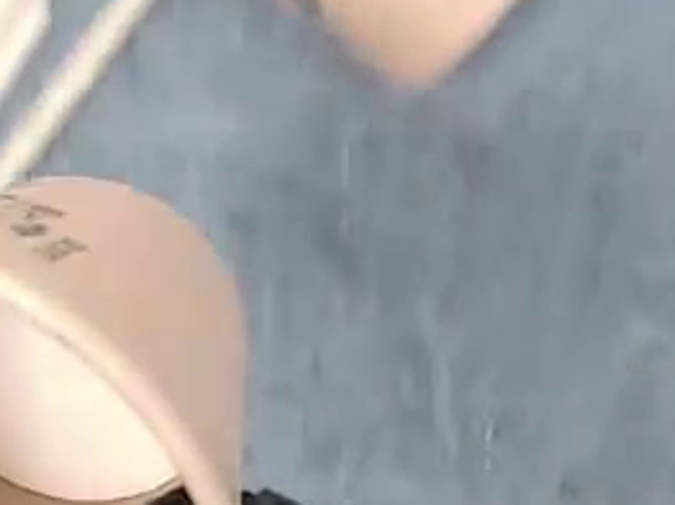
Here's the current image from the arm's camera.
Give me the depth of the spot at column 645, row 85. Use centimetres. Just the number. 34.6
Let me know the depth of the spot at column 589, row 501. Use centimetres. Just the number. 32.5
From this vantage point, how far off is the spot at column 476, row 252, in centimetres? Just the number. 32.9
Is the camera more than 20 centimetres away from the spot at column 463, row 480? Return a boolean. True
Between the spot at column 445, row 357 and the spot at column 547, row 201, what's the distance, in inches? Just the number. 2.2
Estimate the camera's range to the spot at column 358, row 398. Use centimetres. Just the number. 31.7
